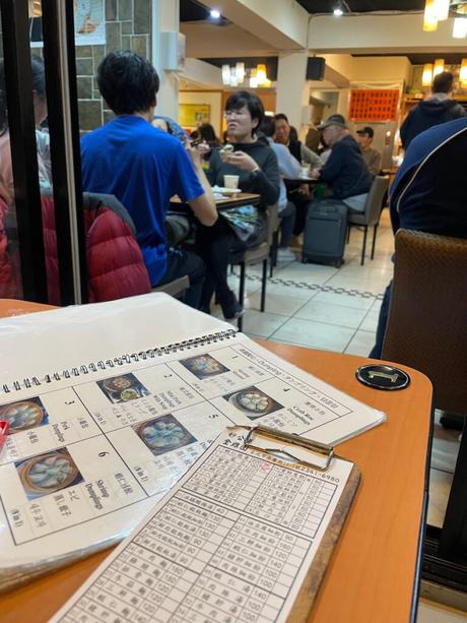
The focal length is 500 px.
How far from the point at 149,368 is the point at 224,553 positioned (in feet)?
0.99

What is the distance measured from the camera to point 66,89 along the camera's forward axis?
44.5 inches

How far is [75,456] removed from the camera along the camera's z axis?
450 mm

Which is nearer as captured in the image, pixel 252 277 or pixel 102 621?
pixel 102 621

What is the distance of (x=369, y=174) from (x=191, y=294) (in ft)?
9.26

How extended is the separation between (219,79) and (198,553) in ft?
37.4

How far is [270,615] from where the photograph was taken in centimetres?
31

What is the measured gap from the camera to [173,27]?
3.84 meters

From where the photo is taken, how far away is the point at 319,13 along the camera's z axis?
6.46m

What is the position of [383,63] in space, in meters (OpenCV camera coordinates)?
(2.87, -4.75, 9.51)

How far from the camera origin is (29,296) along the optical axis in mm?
1219

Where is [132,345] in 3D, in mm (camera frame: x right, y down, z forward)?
(-138, 46, 680)

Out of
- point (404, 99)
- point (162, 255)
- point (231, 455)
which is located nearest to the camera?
point (231, 455)

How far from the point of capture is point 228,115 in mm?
3094

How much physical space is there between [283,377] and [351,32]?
711 centimetres

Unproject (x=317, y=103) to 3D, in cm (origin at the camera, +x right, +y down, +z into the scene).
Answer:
(177, -439, 1048)

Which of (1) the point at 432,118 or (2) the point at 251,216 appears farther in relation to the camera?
(1) the point at 432,118

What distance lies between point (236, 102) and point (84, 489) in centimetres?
295

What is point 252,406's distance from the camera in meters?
0.55

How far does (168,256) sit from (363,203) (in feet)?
9.25

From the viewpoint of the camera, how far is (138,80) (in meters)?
1.77

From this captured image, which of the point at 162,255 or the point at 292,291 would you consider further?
the point at 292,291

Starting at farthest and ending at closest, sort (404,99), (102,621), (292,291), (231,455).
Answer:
(404,99) > (292,291) > (231,455) > (102,621)
